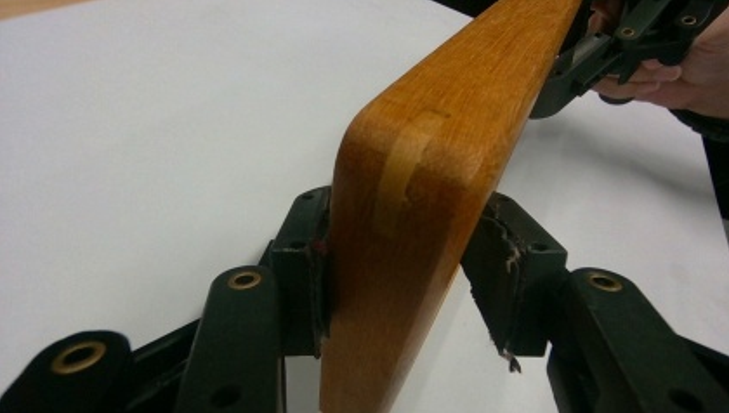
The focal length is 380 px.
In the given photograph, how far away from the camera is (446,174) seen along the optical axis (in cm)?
5.5

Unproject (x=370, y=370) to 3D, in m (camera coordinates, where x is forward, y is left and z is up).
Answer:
(0.083, -0.001, -0.036)

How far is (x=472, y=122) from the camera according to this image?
0.203 ft

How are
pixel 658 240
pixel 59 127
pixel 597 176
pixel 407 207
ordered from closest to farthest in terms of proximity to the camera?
1. pixel 407 207
2. pixel 59 127
3. pixel 658 240
4. pixel 597 176

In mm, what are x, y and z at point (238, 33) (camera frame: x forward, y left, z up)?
(307, 103, 141)

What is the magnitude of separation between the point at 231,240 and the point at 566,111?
0.315 meters

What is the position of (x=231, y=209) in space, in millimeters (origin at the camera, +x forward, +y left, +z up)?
(189, 67, -1)

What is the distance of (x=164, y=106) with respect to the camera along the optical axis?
22.9 centimetres

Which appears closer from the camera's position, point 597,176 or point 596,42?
point 596,42

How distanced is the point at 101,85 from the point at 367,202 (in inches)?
9.62

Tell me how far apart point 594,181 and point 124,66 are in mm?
337

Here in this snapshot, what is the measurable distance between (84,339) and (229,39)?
293 mm

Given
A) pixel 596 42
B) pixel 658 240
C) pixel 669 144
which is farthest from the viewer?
pixel 669 144

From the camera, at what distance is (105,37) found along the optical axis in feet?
0.866

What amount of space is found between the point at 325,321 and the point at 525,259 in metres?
0.042

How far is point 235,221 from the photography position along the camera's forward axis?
185mm

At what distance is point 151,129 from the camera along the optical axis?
0.214 metres

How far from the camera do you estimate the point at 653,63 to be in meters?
0.207

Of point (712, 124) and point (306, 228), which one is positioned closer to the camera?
point (306, 228)

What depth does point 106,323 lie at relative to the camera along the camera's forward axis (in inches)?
5.56

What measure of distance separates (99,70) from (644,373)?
301 mm

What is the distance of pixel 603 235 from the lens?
9.34 inches
